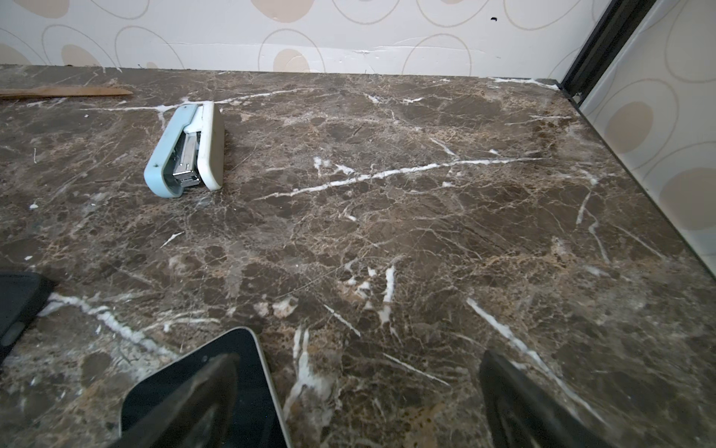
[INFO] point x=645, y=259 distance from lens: 186 millimeters
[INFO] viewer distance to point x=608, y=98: 336 millimeters
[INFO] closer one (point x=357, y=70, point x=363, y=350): Point x=363, y=350
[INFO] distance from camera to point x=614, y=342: 154 millimeters
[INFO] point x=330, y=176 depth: 234 millimeters
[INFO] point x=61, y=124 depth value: 279 millimeters
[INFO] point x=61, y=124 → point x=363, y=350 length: 399 millimeters
